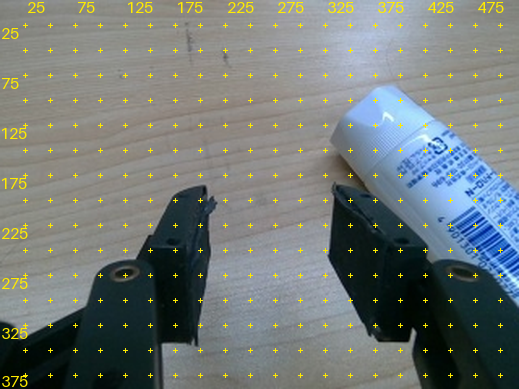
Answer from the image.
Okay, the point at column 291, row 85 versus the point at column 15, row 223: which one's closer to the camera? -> the point at column 15, row 223
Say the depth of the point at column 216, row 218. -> 160 millimeters
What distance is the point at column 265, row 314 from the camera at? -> 141 millimeters
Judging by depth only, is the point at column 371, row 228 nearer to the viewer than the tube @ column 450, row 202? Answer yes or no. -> yes
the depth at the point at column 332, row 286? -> 148 millimeters
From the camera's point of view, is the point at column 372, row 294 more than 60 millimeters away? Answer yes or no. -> yes
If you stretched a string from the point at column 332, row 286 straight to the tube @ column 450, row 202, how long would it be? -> 55 millimeters
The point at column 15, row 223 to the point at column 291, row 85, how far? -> 160 millimeters
